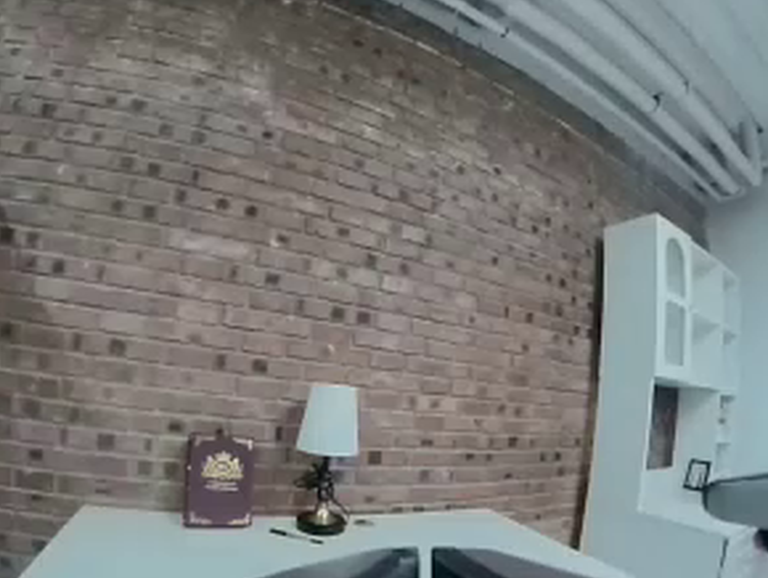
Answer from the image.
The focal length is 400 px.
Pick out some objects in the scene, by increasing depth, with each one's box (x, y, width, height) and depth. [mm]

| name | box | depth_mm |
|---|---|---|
| dark red book | [185, 435, 69, 93] | 887 |
| table lamp | [297, 384, 61, 152] | 947 |

